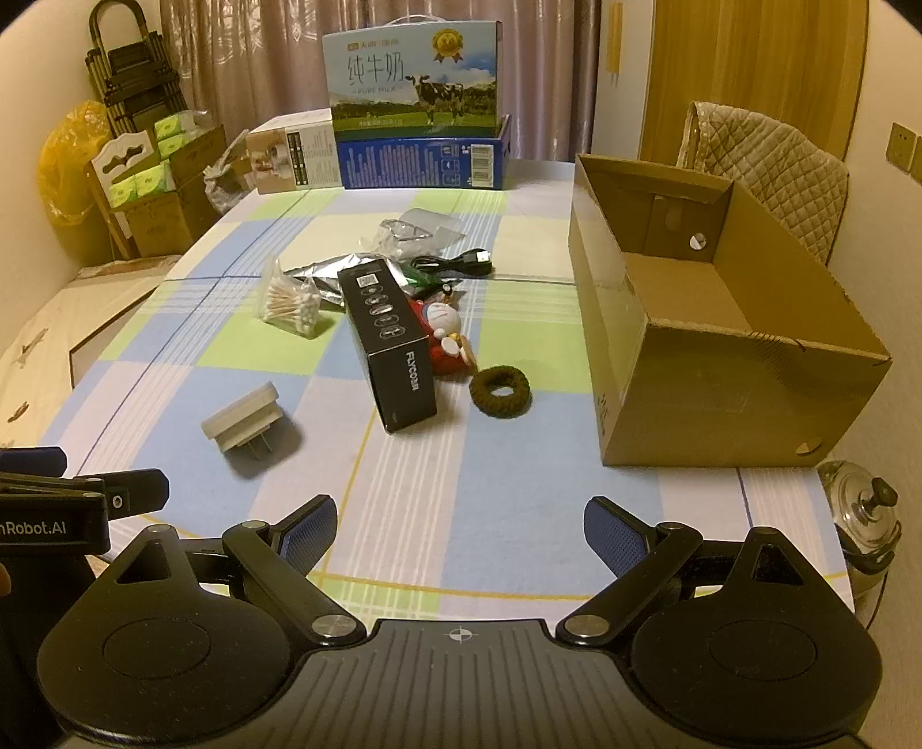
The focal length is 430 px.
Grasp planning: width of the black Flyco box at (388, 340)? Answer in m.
0.043 metres

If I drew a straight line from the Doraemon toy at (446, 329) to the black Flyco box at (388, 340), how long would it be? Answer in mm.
88 millimetres

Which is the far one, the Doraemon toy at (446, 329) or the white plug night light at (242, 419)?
The Doraemon toy

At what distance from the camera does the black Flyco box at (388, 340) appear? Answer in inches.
11.0 inches

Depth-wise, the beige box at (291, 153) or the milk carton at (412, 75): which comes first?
The milk carton

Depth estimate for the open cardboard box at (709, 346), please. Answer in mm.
209 millimetres

